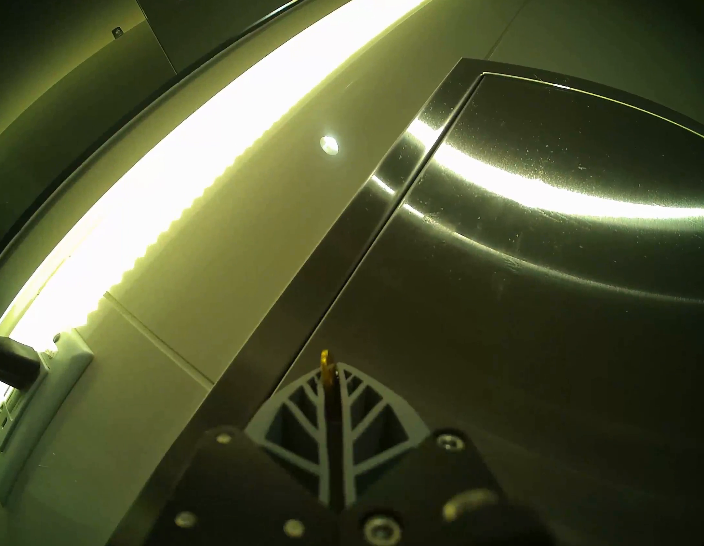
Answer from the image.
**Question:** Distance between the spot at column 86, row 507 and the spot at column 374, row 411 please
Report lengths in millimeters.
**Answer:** 144

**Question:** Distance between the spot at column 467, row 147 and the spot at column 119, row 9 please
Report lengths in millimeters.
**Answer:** 1001

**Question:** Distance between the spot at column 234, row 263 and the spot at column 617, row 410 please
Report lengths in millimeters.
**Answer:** 183

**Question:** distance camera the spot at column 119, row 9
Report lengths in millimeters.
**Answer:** 627

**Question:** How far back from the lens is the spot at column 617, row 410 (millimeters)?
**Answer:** 86

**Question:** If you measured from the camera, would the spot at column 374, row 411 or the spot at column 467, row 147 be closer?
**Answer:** spot at column 374, row 411

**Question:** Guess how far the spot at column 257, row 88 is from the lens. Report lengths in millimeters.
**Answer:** 263

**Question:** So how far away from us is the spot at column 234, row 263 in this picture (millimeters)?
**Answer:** 177

